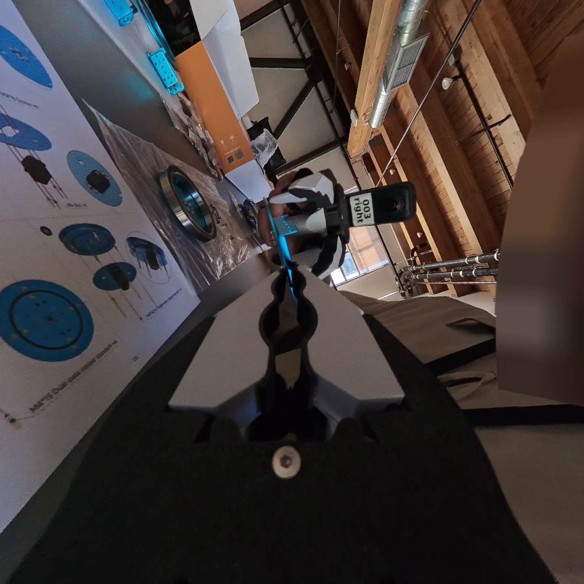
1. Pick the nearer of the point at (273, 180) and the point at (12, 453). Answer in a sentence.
Between the point at (273, 180) and the point at (12, 453), the one closer to the camera is the point at (12, 453).
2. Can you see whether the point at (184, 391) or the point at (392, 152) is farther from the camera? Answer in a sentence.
Of the two, the point at (184, 391) and the point at (392, 152), the farther is the point at (392, 152).
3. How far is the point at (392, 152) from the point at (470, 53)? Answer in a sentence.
The point at (392, 152) and the point at (470, 53) sit about 224 cm from each other.
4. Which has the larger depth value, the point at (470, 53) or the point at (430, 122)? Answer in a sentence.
In this photo, of the point at (470, 53) and the point at (430, 122), the more distant one is the point at (430, 122).
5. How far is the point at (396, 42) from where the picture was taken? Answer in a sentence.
The photo places the point at (396, 42) at a depth of 289 cm.
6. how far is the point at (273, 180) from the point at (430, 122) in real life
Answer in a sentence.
Measured in 3D, the distance from the point at (430, 122) to the point at (273, 180) is 250 cm.
